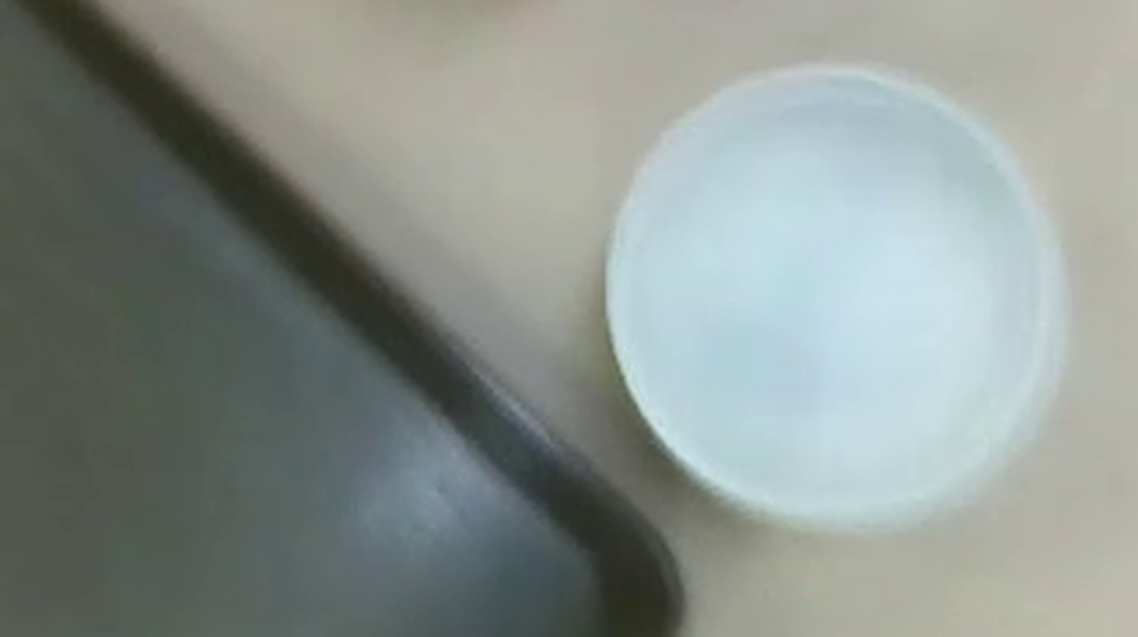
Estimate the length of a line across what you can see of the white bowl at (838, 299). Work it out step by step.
True size ≈ 13.5 cm
Edge pixels: (836, 68), (836, 526)
Size in pixels = 526 − 68 = 458 px
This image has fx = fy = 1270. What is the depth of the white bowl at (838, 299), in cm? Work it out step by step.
Distance = focal length × true size ÷ size in pixels = 1270 × 13.5 ÷ 458 = 37.4 cm
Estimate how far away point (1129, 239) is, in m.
0.366
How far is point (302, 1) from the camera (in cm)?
35.2
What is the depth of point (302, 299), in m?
0.350
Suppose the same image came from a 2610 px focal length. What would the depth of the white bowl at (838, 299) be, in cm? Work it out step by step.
Distance = focal length × true size ÷ size in pixels = 2610 × 13.5 ÷ 458 = 76.9 cm
